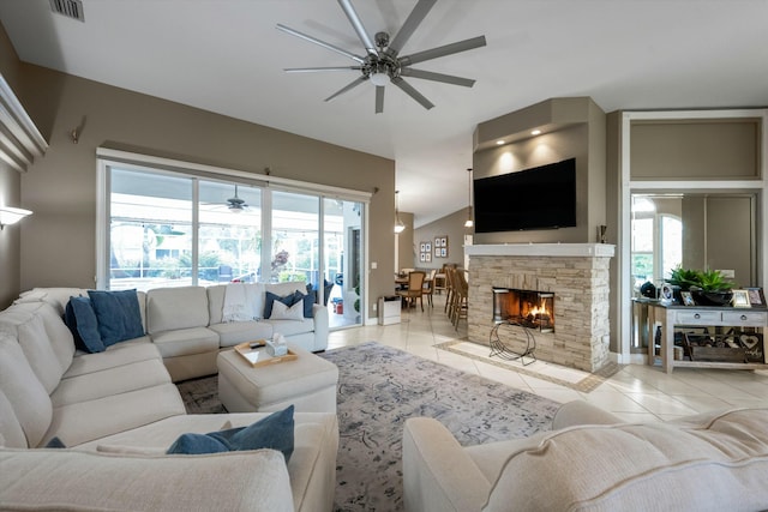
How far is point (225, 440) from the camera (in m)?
0.943
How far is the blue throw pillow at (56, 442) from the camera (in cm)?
92.3
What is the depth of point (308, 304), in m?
4.188
